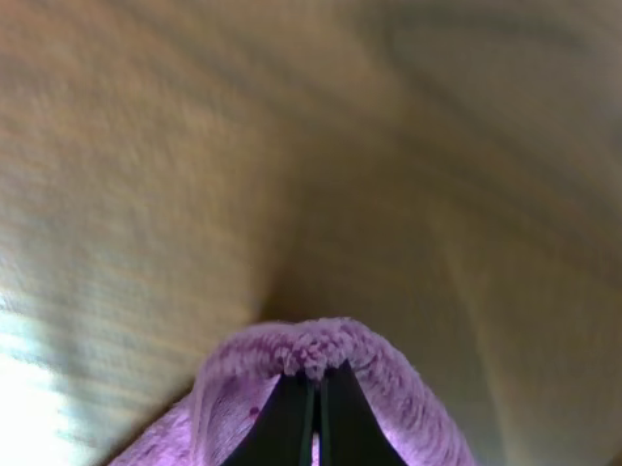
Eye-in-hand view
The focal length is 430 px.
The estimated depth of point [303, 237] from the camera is 16.0 centimetres.
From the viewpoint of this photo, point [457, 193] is 17.6 centimetres away.
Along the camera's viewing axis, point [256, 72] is 15.2 centimetres out.
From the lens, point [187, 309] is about 15.0 centimetres away.
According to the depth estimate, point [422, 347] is 17.5 centimetres from the camera.
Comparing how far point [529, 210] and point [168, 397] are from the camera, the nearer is point [168, 397].
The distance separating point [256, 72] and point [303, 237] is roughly 6.2 centimetres.
